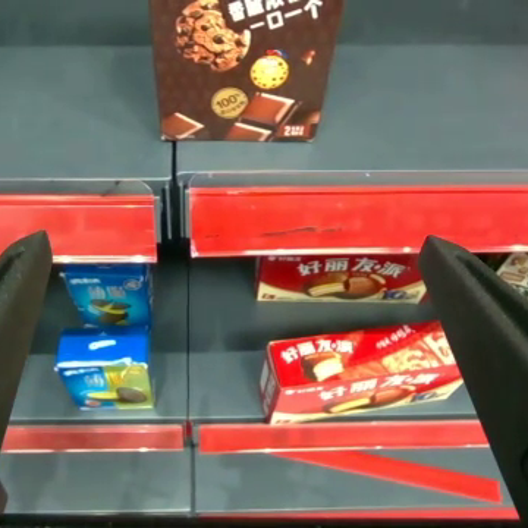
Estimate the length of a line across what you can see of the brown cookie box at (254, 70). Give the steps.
Actual size ≈ 9.6 cm
Opposite edges: (156, 70), (329, 70)
Apparent size = 329 - 156 = 173 px
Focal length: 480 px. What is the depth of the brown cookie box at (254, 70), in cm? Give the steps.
Depth = focal length * actual size / apparent size = 480 * 9.6 / 173 = 26.6 cm
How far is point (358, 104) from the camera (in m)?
0.327
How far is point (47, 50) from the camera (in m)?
0.351
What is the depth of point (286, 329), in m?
0.689
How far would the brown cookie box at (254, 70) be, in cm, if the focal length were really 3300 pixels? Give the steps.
Depth = focal length * actual size / apparent size = 3300 * 9.6 / 173 = 183.1 cm
